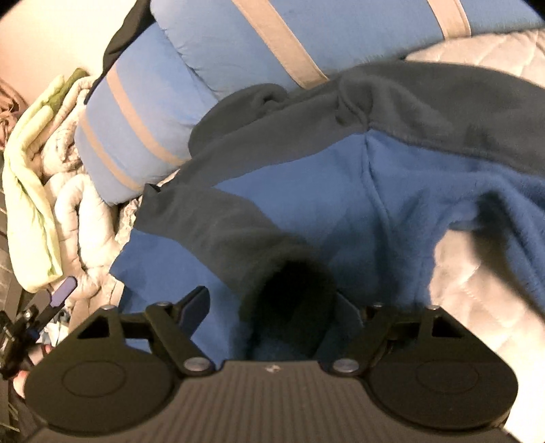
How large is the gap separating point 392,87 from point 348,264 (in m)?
0.163

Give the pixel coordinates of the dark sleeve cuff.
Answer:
(290, 292)

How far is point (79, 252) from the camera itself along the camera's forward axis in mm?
658

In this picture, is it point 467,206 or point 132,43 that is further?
point 132,43

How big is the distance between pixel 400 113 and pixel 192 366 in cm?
22.0

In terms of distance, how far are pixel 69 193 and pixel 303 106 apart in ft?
2.509

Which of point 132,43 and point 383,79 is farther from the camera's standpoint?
point 132,43

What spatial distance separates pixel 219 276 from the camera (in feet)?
0.719

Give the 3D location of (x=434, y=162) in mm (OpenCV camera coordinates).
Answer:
(119, -50, 153)

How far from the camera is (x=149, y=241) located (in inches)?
15.14

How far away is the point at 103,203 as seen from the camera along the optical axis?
2.310ft

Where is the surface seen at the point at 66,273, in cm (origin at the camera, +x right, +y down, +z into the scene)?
(-63.3, 13.2, 59.0)

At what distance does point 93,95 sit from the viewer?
46.3cm

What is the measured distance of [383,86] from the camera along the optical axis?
0.189 metres

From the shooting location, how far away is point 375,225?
0.166 meters

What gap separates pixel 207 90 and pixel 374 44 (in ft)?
0.962

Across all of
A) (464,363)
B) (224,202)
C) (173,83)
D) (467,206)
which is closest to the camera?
(464,363)

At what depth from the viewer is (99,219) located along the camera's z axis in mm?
684
